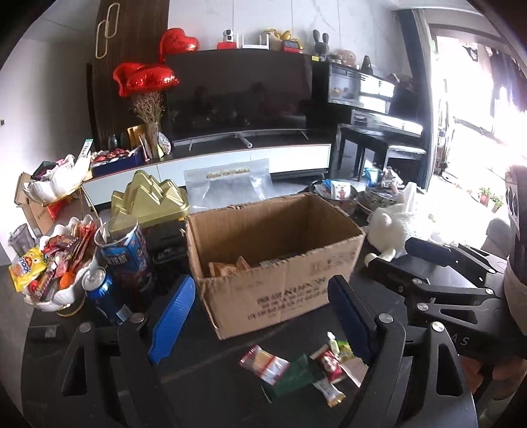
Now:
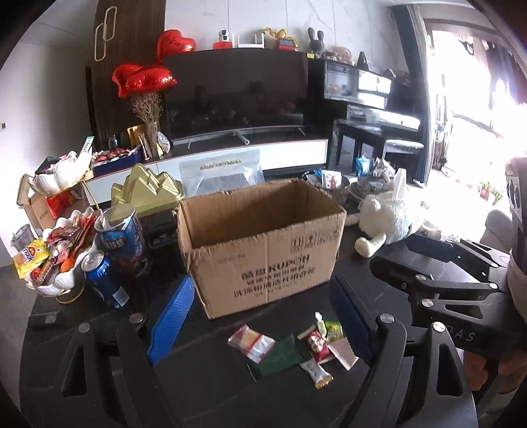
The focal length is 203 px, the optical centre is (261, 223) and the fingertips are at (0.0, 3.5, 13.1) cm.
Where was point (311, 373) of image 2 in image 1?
[324, 392]
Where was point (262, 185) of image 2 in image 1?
[275, 199]
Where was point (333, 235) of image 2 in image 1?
[350, 257]
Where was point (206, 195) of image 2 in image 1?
[215, 210]
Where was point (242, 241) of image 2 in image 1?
[262, 269]
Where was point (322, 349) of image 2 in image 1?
[336, 369]
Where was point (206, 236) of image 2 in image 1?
[215, 252]
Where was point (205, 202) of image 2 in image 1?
[214, 219]
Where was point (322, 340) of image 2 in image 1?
[335, 360]
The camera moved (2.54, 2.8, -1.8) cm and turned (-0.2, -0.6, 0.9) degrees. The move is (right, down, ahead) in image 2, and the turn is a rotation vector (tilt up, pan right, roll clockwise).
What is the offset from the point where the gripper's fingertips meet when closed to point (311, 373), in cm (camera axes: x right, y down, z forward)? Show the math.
Match in image 1: (324, 392)
Lens distortion: too large to triangulate
Estimated depth ≈ 21.9 cm
Right of the camera ≈ 6.9 cm
Down from the camera ≈ 20.8 cm
Offset = (right, down, depth) − fingertips = (6.9, 20.8, 21.9) − (0.0, 3.5, 13.1) = (6.9, 17.3, 8.8) cm
Between the fingers? no
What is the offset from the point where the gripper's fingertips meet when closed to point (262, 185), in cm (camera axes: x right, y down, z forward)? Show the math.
Match in image 1: (275, 199)
Lens distortion: small
With the camera's turn undone = (275, 199) rotated by (0.2, 0.6, -0.9) degrees = (277, 198)
Shift in x = 277 − 262 = 15 px
Pixels from centre = 277 − 261 = 16 px
Depth = (focal length × move right − pixels from centre × move ahead) / shift = (203 × 2.54 − 16 × (-1.8)) / 15 = (515.62 − (-28.8)) / 15 = 544.42 / 15 = 36.3 cm
Right of the camera ≈ 0.3 cm
Down from the camera ≈ -7.0 cm
Offset = (right, down, depth) − fingertips = (0.3, -7.0, 36.3) − (0.0, 3.5, 13.1) = (0.3, -10.5, 23.2) cm
Between the fingers? no
